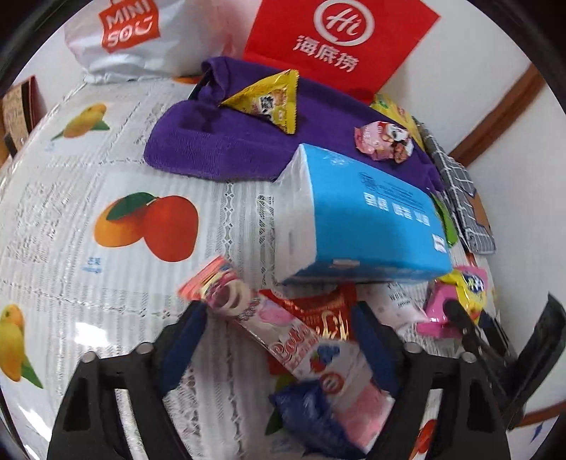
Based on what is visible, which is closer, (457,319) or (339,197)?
(339,197)

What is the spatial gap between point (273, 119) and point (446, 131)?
1.941ft

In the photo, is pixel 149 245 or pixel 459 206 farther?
pixel 459 206

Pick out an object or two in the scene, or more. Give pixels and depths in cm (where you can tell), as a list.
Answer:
- fruit-print tablecloth [88, 177]
- red packet [318, 311]: 12.9 cm
- small pink candy pack [382, 140]: 24.4 cm
- yellow triangular snack [269, 99]: 18.4 cm
- purple towel [212, 149]: 13.9 cm
- dark blue packet [311, 414]

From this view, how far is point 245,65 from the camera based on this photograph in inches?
8.89

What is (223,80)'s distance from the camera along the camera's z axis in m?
0.21

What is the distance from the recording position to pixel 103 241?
0.12m

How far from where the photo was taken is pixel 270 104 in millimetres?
188

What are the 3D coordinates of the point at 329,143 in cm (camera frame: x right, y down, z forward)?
(6.2, -12.7, 24.3)

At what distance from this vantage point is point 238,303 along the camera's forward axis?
0.11m

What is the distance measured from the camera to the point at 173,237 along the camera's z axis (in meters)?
0.14

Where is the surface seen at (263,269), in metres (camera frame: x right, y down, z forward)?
(-0.011, 0.017, 0.150)

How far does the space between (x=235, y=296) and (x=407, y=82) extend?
0.56 meters

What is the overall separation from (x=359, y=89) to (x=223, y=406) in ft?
1.37

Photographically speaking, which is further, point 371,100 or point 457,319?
point 371,100

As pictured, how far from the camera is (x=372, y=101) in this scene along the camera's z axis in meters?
0.29

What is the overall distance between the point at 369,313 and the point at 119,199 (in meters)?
0.18

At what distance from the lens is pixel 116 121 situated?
15.4 centimetres
